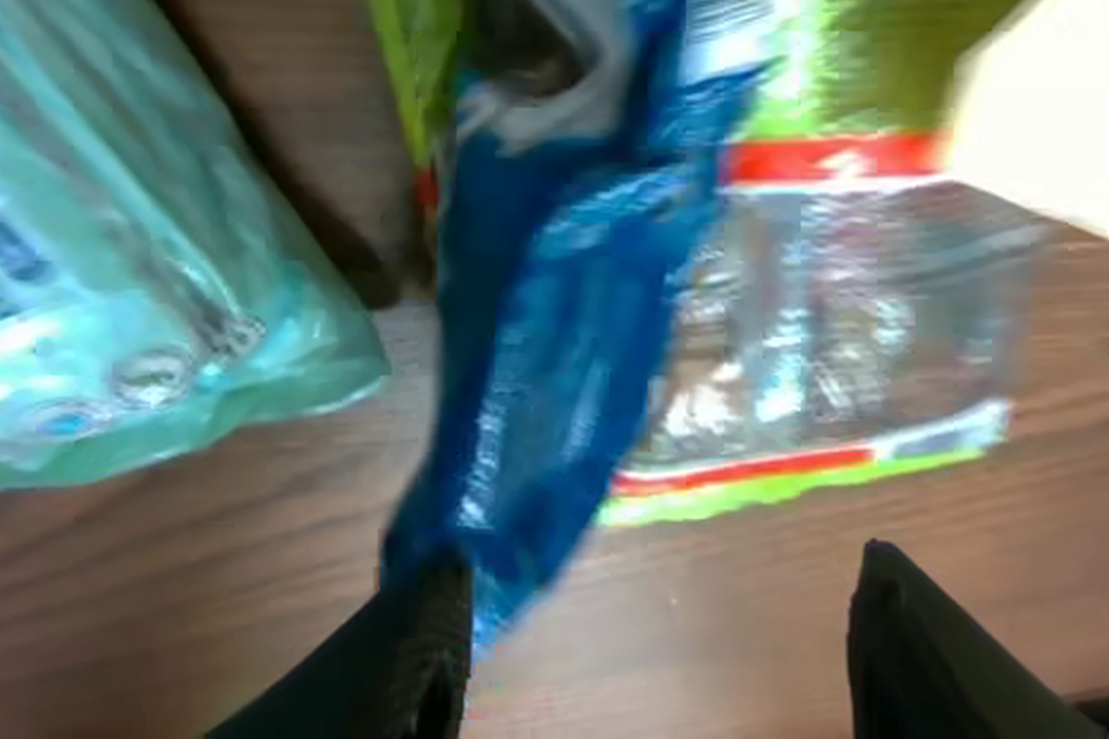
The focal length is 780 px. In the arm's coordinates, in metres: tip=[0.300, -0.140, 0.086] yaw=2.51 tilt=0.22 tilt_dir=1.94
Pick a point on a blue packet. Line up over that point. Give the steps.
Blue packet: at (565, 357)
Going straight down, the gripper lands at: (568, 236)
Gap right in the image ≈ -0.006 m
Gap up in the image ≈ 0.014 m (measured parallel to the ground, though from here the point appears below the landing spot)
Image right, in the arm's axes = (cos(yaw), sin(yaw)) = (cos(2.51), sin(2.51)) = (-0.807, 0.590)
Image up, in the arm's axes = (-sin(yaw), cos(yaw)) = (-0.590, -0.807)
Move = gap right × image right + gap up × image up = -0.006 × (-0.807, 0.590) + 0.014 × (-0.590, -0.807) = (-0.003, -0.015) m
New position = tip + move = (0.300, -0.140) + (-0.003, -0.015) = (0.297, -0.155) m
Distance to move = √((-0.003)² + (-0.015)²) = 0.015 m
Already lined up (within 0.02 m)? 0.015 < 0.02, so yes
